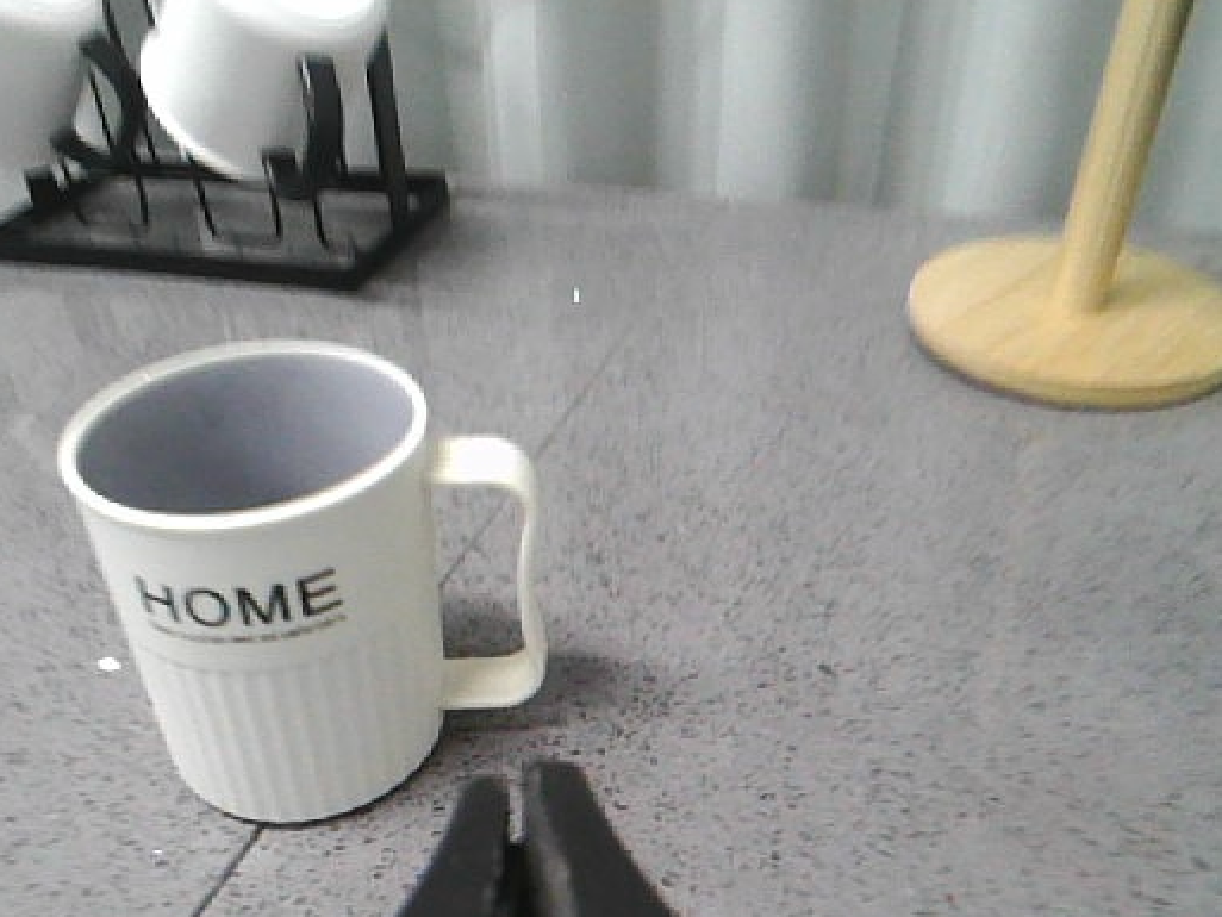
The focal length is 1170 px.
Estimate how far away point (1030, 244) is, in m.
0.526
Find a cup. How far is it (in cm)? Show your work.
Location: (248, 479)
Edge pixels: (246, 343), (413, 768)
Apparent size = √((413 − 246)² + (768 − 343)²) = 457 px
Actual size ≈ 11.4 cm
Distance from the camera = focal length × actual size / apparent size = 1170 × 11.4 / 457 = 29.2 cm
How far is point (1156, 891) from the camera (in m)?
0.267
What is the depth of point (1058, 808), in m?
0.289
